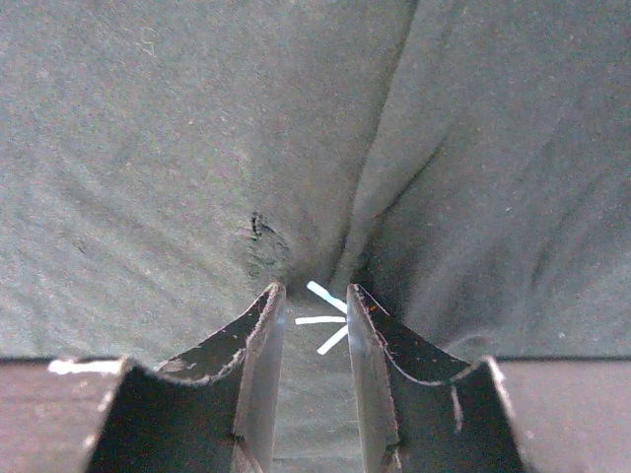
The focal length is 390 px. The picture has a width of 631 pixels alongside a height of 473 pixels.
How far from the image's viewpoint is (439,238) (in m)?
0.14

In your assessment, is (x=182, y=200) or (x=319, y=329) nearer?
(x=182, y=200)

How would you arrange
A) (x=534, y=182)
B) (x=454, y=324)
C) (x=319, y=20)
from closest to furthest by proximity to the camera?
(x=319, y=20), (x=534, y=182), (x=454, y=324)

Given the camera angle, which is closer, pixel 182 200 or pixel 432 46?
pixel 432 46

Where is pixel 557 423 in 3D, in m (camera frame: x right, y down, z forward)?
(0.019, 0.015, 0.031)

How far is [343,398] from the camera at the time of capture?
188 mm

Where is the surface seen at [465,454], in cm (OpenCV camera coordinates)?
(1.6, 2.3, 4.1)

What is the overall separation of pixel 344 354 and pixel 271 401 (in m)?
0.07

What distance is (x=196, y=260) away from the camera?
15.4 cm

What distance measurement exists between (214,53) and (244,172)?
3.9 cm

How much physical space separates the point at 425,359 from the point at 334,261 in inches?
3.09

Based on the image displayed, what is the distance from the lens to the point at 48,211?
14.6cm

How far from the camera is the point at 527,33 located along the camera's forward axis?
0.369 feet

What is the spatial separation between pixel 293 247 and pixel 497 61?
0.09 meters

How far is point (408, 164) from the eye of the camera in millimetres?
132

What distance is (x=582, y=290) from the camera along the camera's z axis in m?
0.15

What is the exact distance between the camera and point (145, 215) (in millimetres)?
146

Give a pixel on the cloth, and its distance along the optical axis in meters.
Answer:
(148, 148), 0.134 meters
